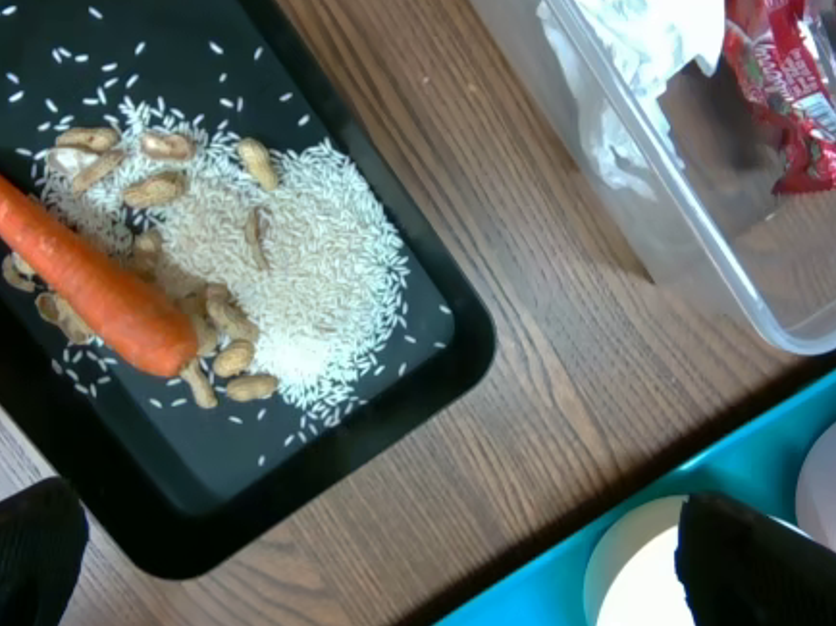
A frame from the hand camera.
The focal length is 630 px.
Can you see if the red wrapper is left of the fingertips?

No

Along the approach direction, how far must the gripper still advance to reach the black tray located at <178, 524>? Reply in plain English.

Roughly 15.0 cm.

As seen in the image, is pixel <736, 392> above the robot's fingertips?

Yes.

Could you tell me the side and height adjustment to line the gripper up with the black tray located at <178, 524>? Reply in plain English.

You'd go 9.9 cm left and 16.1 cm down.

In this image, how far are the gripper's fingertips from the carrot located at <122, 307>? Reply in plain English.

19.8 cm away.

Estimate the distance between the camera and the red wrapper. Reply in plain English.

Approximately 25.5 cm.

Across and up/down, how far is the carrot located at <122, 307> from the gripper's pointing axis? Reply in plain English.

It's 10.8 cm left and 4.7 cm down.

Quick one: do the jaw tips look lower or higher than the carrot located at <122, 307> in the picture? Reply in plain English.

In the picture, the jaw tips appear lower than the carrot located at <122, 307>.

